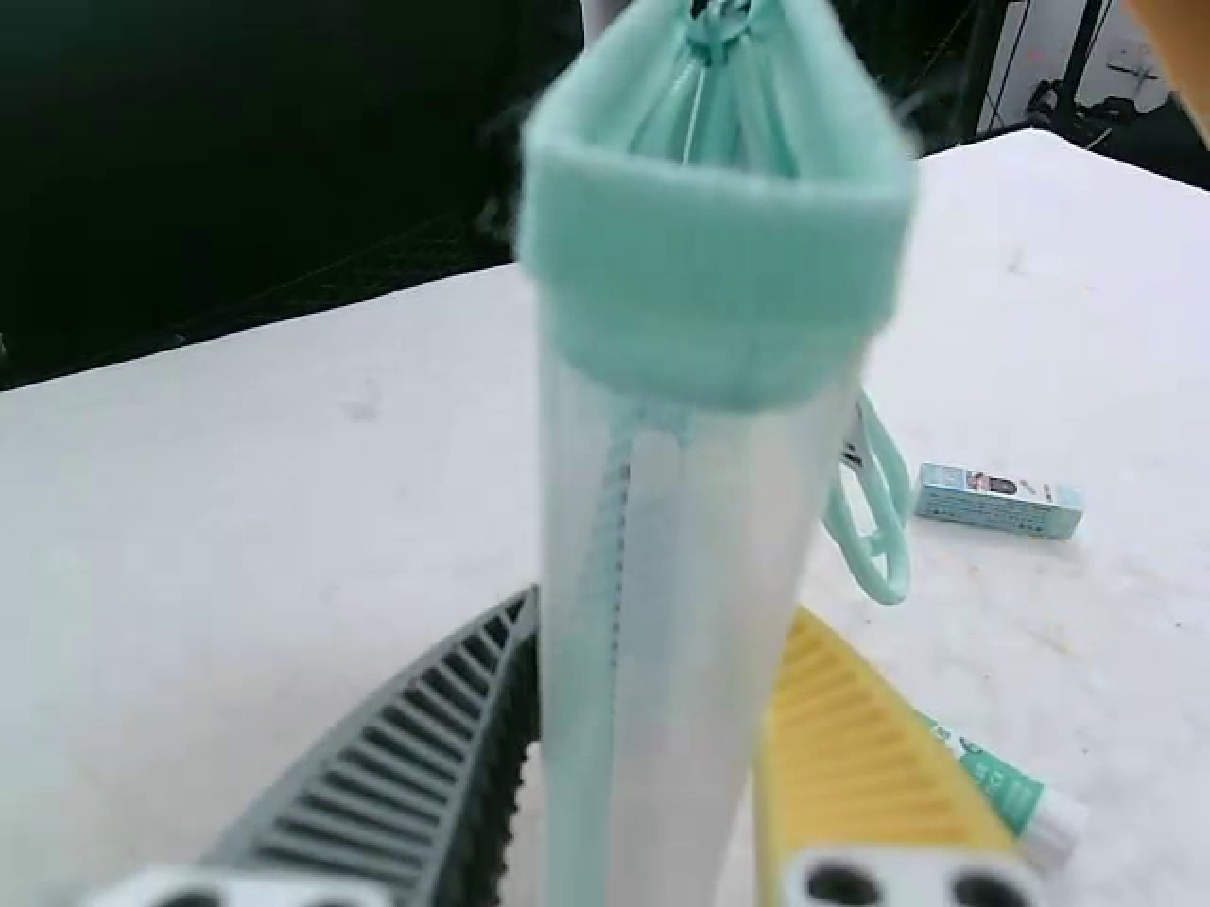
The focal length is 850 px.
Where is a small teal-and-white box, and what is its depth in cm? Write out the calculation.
Pixel: (959, 496)
Opposite edges: (994, 527), (1003, 477)
Span in the image = √((1003 − 994)² + (527 − 477)²) = 51 px
Physical span ≈ 1.9 cm
Distance = focal length × physical span ÷ span in the image = 850 × 1.9 ÷ 51 = 31.7 cm
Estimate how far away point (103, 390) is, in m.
0.40
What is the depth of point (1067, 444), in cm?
35.3
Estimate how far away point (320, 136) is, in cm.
57.7
